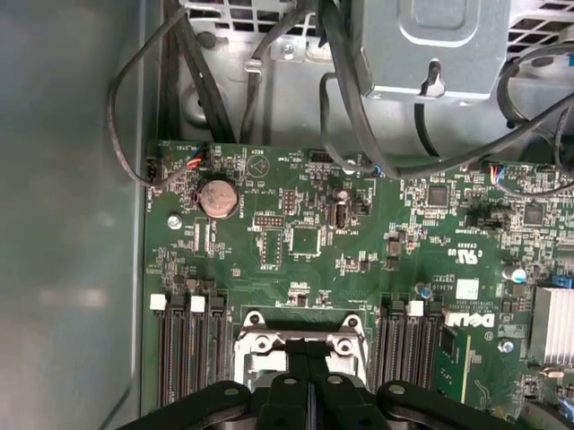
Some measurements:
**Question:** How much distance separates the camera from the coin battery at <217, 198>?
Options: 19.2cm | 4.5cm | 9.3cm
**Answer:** 19.2cm

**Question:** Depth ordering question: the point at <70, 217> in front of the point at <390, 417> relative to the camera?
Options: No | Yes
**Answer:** No

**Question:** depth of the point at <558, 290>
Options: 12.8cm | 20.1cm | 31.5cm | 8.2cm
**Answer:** 20.1cm

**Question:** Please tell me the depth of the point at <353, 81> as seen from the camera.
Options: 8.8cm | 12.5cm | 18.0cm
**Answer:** 12.5cm

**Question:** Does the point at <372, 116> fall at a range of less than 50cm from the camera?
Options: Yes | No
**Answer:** Yes

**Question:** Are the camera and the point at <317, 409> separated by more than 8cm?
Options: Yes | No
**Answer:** Yes

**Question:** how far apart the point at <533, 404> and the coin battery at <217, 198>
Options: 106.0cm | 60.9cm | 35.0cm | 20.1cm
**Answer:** 20.1cm

